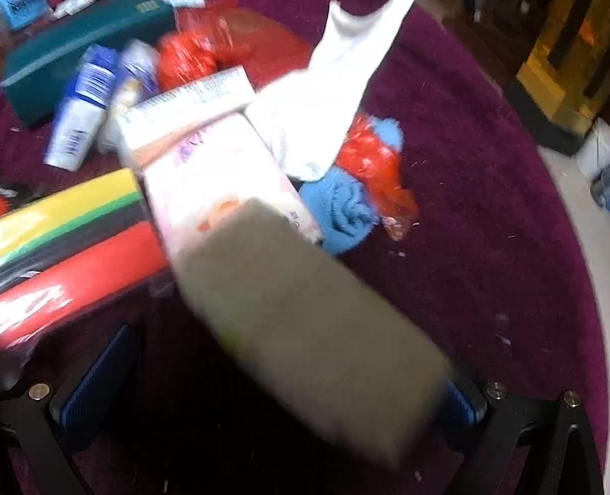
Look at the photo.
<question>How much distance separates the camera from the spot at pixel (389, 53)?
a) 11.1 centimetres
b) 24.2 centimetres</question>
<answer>b)</answer>
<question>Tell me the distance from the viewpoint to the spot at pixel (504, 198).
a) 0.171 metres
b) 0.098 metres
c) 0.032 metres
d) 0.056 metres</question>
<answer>a)</answer>
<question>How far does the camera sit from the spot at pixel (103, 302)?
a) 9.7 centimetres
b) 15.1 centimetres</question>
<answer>a)</answer>
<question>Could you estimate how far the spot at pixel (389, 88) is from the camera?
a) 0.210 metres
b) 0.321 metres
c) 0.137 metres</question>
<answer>a)</answer>
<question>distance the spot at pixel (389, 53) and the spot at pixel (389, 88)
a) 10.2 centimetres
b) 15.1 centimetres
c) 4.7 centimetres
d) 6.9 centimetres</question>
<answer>d)</answer>
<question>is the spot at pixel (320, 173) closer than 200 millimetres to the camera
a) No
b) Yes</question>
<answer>b)</answer>
